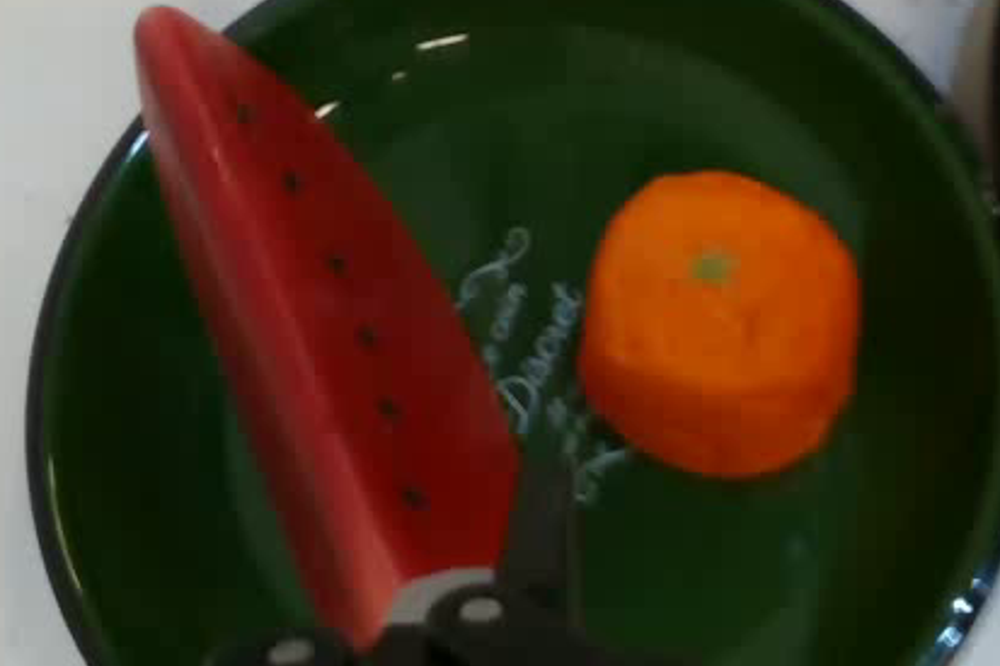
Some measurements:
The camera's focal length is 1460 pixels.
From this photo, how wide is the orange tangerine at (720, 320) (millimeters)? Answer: 56 mm
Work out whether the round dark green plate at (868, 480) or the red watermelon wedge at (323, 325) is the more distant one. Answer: the round dark green plate
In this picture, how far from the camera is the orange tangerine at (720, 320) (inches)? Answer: 11.5 in
